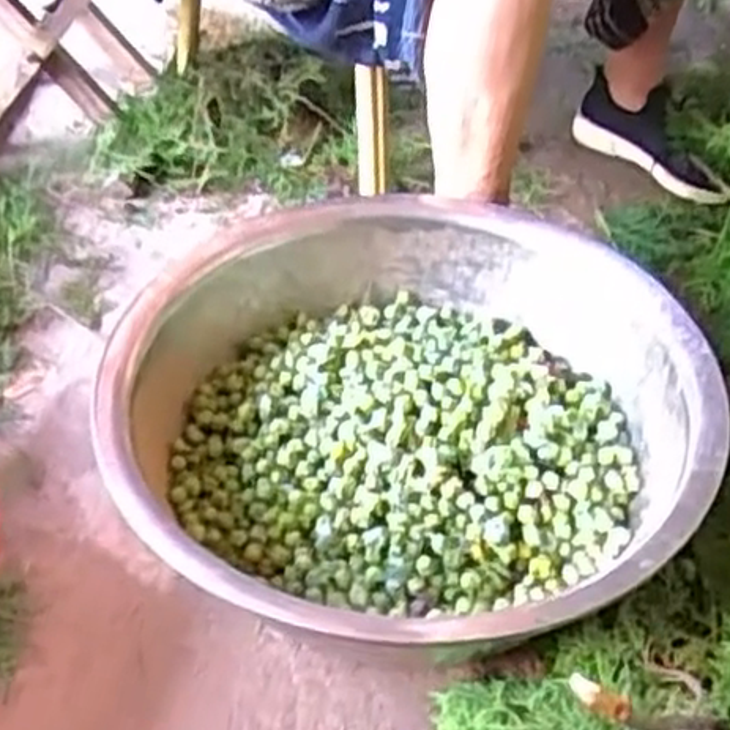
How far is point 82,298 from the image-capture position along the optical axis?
102.9cm

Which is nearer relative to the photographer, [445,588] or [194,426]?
[445,588]

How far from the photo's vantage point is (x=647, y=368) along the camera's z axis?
86.2 centimetres

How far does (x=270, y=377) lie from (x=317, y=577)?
18.9cm

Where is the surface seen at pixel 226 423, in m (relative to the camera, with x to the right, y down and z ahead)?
(-0.113, 0.047, 0.860)

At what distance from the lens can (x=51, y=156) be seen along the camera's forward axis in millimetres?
1192

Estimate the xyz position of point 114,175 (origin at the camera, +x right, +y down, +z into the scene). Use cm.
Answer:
(-28.0, -21.1, 116.1)

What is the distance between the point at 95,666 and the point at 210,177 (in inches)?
23.23

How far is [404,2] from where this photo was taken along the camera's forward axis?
880 millimetres

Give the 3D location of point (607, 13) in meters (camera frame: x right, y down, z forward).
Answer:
(0.262, -0.379, 1.109)

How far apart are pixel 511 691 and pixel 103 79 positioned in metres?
0.88

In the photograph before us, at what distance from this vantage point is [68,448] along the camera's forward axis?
90.6cm

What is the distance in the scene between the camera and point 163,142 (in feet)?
3.85

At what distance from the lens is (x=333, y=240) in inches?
37.41

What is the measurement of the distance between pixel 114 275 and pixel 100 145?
19.3cm

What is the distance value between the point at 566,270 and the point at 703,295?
247 millimetres

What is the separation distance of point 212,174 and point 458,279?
0.37m

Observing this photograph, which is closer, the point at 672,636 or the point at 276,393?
the point at 672,636

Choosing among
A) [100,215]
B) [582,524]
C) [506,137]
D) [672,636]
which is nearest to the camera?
[672,636]

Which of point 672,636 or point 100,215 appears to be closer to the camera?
point 672,636

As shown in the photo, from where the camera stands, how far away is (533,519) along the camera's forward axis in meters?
0.80

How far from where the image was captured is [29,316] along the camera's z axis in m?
1.00

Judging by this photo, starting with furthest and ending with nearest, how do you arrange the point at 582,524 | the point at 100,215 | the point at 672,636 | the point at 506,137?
the point at 100,215, the point at 506,137, the point at 582,524, the point at 672,636
